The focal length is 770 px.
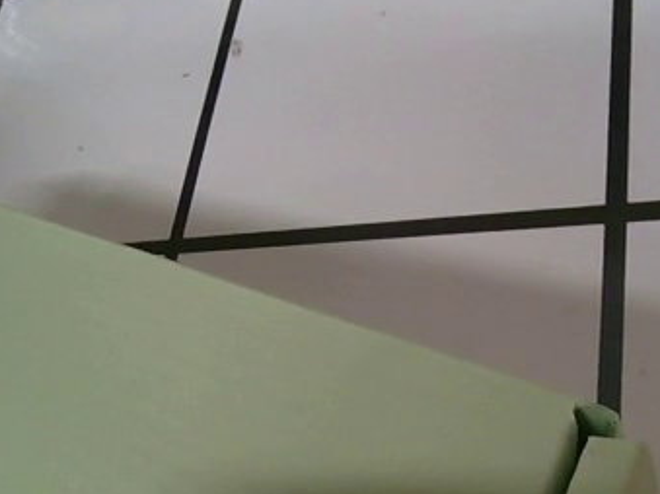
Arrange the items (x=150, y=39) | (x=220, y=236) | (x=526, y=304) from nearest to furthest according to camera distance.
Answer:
(x=526, y=304)
(x=220, y=236)
(x=150, y=39)

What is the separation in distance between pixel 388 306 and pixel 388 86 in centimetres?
5.4

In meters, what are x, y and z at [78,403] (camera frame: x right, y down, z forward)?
(-0.039, 0.025, 0.123)

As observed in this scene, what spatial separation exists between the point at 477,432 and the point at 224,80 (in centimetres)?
13.3

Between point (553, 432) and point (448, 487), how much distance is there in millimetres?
14

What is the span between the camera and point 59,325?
0.13m

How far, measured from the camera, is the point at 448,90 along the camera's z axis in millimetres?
166

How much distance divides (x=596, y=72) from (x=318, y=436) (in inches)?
3.71

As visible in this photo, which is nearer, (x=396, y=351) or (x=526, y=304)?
(x=396, y=351)

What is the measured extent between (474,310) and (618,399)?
0.103 feet

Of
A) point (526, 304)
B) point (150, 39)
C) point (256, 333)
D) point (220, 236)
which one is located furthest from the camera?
point (150, 39)

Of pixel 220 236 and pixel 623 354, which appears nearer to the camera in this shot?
pixel 623 354

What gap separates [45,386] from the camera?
12.7 cm

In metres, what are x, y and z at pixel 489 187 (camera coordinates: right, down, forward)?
(0.031, -0.012, 0.150)

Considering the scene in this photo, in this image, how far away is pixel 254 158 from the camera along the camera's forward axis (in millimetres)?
184

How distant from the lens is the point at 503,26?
0.549 ft

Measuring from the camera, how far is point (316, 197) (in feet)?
0.56

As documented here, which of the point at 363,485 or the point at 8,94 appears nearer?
the point at 363,485

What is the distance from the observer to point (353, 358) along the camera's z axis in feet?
0.35

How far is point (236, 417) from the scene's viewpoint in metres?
0.11

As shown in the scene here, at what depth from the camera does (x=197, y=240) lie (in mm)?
181

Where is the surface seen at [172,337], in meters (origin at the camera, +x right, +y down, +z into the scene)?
(-0.024, 0.014, 0.121)
